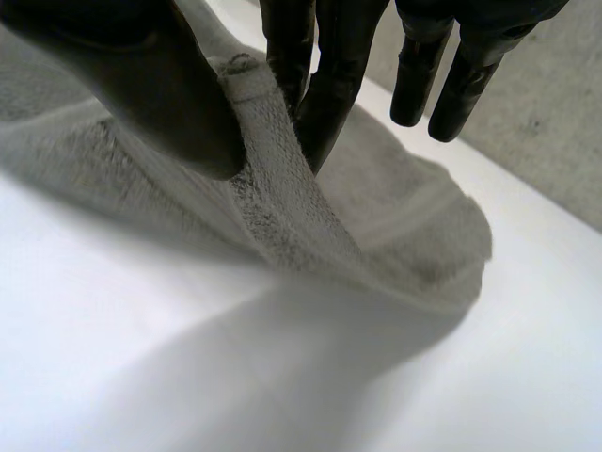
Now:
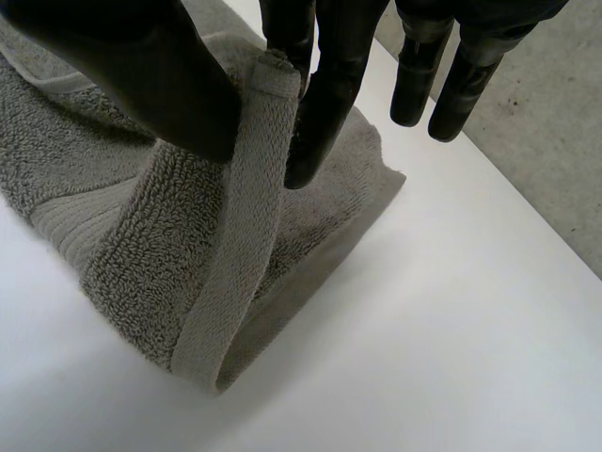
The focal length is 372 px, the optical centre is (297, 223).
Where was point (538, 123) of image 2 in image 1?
[565, 138]
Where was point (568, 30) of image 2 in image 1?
[573, 49]
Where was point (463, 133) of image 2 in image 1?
[490, 160]
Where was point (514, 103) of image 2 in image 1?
[536, 123]
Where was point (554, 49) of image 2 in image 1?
[563, 68]
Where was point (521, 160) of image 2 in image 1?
[556, 176]
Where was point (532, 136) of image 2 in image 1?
[562, 151]
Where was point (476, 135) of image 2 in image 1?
[504, 160]
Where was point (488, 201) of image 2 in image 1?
[535, 223]
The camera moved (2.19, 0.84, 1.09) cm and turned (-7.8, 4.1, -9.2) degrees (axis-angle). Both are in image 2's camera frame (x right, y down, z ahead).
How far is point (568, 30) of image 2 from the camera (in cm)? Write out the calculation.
Same point in image 1: (573, 49)
Lens distortion: small
With the camera's turn undone = (573, 49) rotated by (7.8, -4.1, 9.2) degrees = (578, 41)
Shift in y = 41 - 30 = 11 px
Pixels from centre = 41 - 223 = -182 px
Depth = (focal length · move down - pixels from centre · move ahead) / shift = (372 · 0.84 - (-182) · 1.09) / 11 = (312.48 - (-198.38)) / 11 = 510.86 / 11 = 46.4 cm
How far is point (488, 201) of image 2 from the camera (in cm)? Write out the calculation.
Same point in image 1: (535, 223)
Lens distortion: small
With the camera's turn undone = (535, 223) rotated by (7.8, -4.1, 9.2) degrees = (501, 208)
Shift in x = 501 - 488 = 13 px
Pixels from centre = 501 - 297 = 204 px
Depth = (focal length · move right - pixels from centre · move ahead) / shift = (372 · 2.19 - 204 · 1.09) / 13 = (814.68 - 222.36) / 13 = 592.32 / 13 = 45.6 cm
